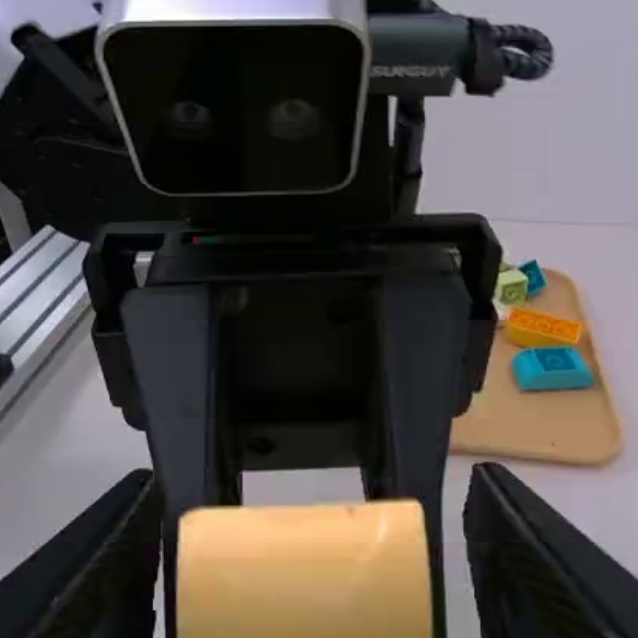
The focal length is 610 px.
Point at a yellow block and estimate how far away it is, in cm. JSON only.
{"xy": [322, 572], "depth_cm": 7.4}
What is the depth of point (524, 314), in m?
0.575
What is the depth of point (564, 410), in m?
0.499
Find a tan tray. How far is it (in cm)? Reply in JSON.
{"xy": [549, 425], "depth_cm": 48.5}
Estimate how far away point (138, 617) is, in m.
0.083
